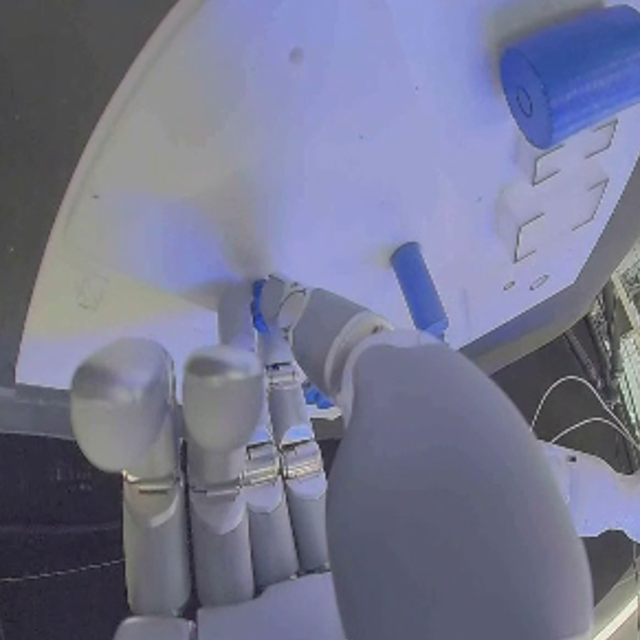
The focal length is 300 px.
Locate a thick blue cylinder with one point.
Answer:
[581, 75]

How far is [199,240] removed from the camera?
0.400 feet

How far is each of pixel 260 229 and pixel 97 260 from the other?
0.231 feet

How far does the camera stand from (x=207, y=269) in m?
0.136

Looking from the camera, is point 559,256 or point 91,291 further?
point 559,256

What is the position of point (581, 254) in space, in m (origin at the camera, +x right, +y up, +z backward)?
(0.277, 0.073, -0.244)

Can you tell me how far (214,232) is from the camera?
12.2 centimetres

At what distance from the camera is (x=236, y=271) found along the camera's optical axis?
143 millimetres

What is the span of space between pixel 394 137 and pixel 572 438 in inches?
33.28

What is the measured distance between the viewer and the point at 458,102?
0.334 feet

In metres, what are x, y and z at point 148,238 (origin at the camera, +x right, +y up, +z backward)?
(-0.069, 0.029, -0.111)

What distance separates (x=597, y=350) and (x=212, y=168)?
91.5 cm

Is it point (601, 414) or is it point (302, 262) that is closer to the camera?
point (302, 262)

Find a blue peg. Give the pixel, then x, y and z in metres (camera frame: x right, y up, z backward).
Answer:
[418, 293], at (0.048, 0.011, -0.141)

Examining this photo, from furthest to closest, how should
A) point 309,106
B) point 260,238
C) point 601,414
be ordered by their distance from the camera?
1. point 601,414
2. point 260,238
3. point 309,106

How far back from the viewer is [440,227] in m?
0.163

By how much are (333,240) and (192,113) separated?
82mm

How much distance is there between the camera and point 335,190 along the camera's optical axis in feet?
0.408

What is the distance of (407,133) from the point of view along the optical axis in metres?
0.111
